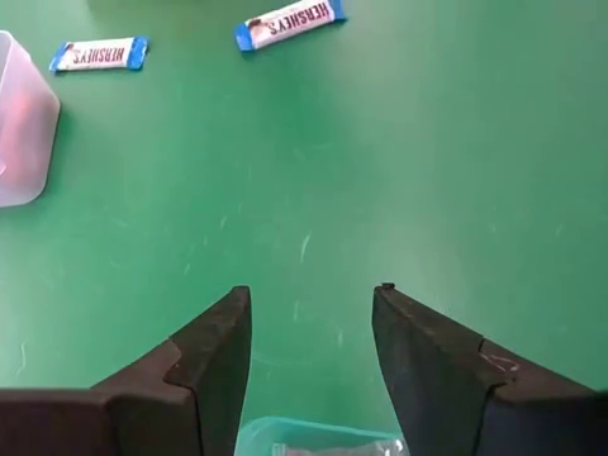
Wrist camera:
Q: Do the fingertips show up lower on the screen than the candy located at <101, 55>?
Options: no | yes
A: yes
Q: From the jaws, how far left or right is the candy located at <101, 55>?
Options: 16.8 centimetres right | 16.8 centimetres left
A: 16.8 centimetres left
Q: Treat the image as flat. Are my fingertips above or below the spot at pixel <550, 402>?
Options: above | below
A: above
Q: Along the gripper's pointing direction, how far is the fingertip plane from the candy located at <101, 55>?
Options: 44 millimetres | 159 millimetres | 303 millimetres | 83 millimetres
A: 303 millimetres
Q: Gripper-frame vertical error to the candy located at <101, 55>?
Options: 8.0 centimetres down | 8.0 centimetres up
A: 8.0 centimetres up
